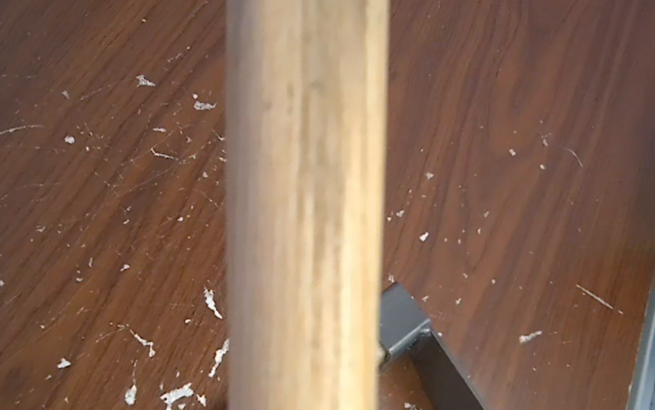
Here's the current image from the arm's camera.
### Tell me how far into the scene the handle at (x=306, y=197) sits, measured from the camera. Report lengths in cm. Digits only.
6.0

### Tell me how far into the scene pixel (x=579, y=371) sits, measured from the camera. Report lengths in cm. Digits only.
32.8

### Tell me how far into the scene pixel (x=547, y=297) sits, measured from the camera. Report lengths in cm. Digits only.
34.4

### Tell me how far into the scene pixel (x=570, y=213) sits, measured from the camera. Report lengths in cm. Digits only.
38.0

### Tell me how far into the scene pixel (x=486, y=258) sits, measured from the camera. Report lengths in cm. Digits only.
34.2

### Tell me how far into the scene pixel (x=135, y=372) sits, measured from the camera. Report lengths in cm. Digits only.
24.5

